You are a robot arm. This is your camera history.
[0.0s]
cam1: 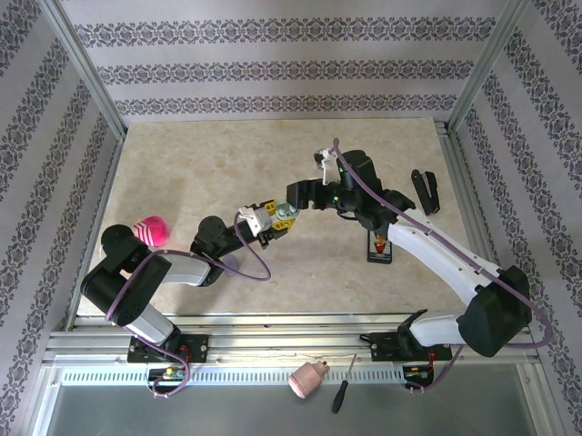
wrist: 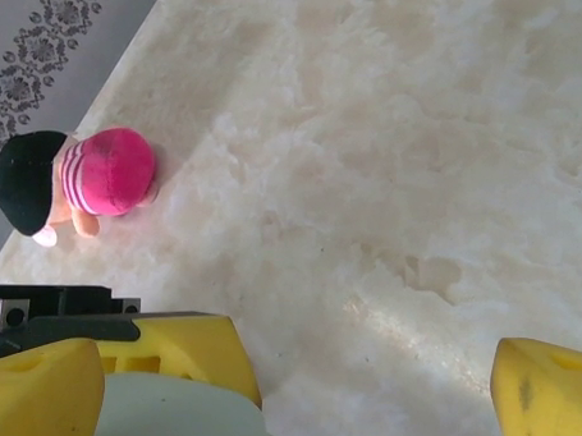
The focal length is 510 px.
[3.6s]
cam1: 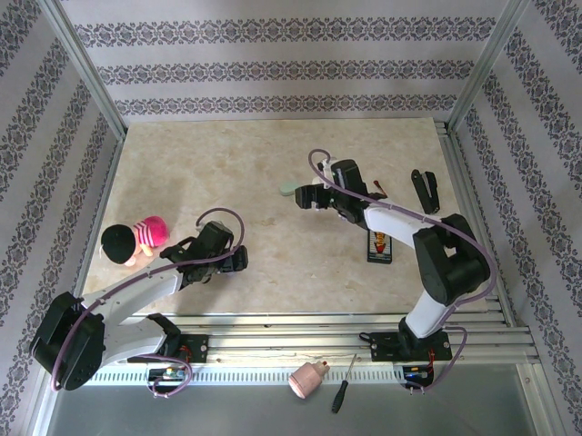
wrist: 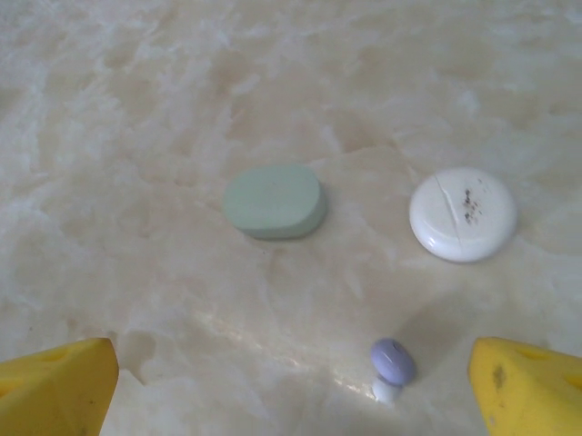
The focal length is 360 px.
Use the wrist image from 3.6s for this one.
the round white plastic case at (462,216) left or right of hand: Right
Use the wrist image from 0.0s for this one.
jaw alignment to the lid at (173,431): Left 2.5 cm and down 1.6 cm
